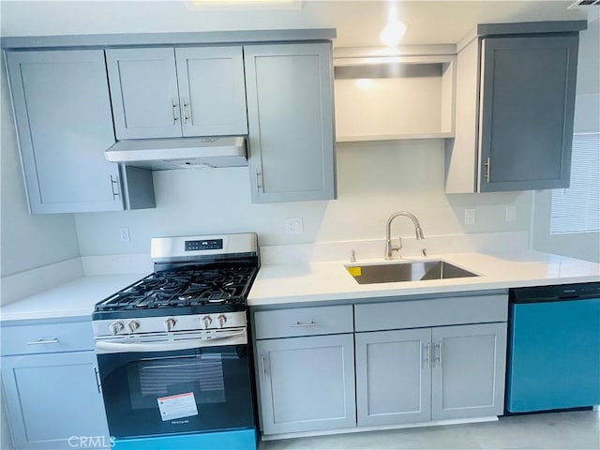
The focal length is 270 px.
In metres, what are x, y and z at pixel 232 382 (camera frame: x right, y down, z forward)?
(-0.33, 0.78, 1.33)

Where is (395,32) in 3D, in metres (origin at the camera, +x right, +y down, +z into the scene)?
(0.53, -1.07, 1.50)

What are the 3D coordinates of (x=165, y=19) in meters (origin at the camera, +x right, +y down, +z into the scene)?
(-0.68, -1.03, 1.36)

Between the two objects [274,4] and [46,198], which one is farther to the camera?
[46,198]

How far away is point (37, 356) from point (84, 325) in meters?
0.27

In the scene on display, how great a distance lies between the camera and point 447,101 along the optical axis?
6.03 feet

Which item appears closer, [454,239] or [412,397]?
[412,397]

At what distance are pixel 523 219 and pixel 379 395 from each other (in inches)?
65.5

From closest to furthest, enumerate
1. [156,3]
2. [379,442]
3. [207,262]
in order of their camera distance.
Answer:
[156,3] → [379,442] → [207,262]

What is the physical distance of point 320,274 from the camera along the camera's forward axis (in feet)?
5.46

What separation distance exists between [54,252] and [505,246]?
3.12 meters

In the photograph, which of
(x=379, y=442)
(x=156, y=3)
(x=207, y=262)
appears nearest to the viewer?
(x=156, y=3)

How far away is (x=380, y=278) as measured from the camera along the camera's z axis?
1.94 m

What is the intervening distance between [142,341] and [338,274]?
1.08 m

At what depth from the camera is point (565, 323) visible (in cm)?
143

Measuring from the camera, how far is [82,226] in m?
1.89

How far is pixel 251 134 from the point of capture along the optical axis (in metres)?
1.56

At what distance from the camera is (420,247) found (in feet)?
6.60

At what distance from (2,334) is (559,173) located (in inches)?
124

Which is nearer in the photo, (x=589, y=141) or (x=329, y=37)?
(x=329, y=37)

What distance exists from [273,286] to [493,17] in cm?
188

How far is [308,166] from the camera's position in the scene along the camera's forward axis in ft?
5.24

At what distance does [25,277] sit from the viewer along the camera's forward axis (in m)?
1.53
